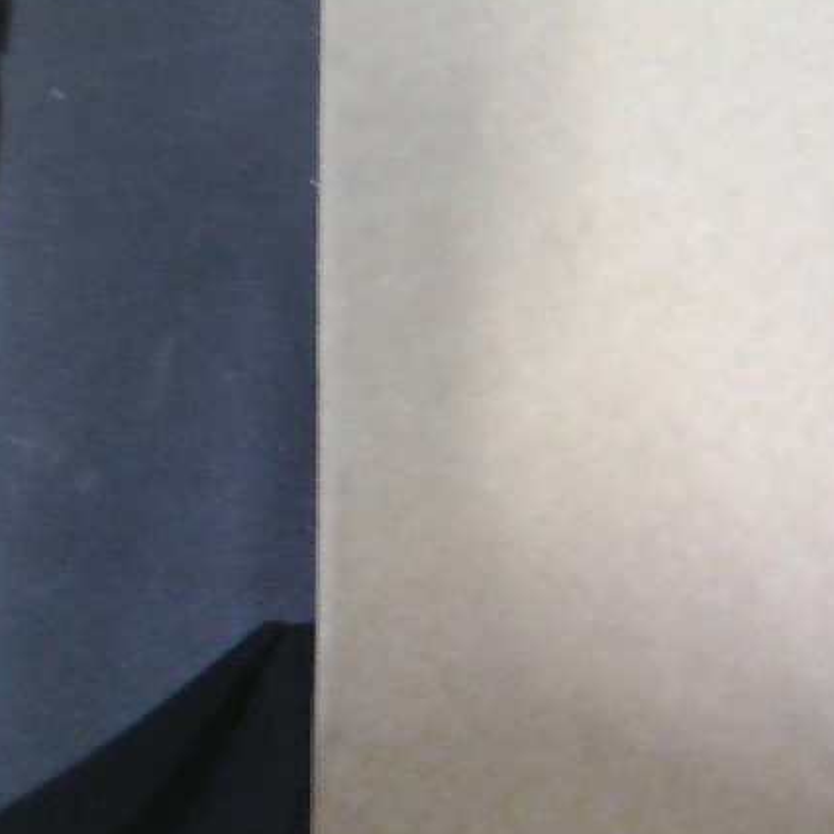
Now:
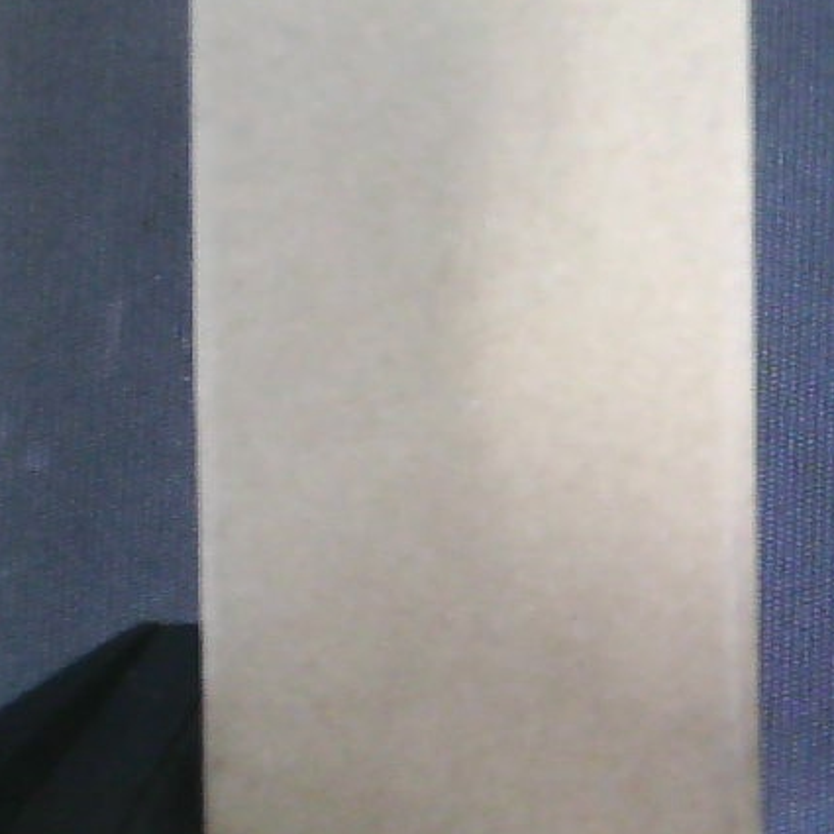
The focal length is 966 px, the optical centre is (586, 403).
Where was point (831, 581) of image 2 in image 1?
hidden
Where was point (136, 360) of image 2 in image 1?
[181, 392]
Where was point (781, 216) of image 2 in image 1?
hidden
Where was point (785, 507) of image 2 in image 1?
hidden
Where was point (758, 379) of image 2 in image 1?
hidden
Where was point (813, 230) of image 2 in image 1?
hidden
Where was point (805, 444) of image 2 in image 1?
hidden
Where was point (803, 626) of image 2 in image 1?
hidden
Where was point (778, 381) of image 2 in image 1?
hidden
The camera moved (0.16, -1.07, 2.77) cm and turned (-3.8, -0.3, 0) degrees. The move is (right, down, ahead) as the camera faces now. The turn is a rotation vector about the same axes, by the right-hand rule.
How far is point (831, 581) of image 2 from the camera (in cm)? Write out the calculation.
In image 1: hidden, so can't triangulate
Depth by eye ≈ 25.4 cm
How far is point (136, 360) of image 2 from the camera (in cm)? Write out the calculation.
In image 1: (181, 392)
Lens distortion: small
With the camera's turn undone = (181, 392) rotated by (3.8, 0.3, 0) degrees = (186, 328)
Disparity in x = 186 - 136 = 50 px
Pixels from centre = 186 - 586 = -400 px
Depth = (focal length × move right - pixels from centre × move ahead) / disparity = (966 × 0.16 - (-400) × 2.77) / 50 = (154.56 - (-1108)) / 50 = 1262.56 / 50 = 25.3 cm
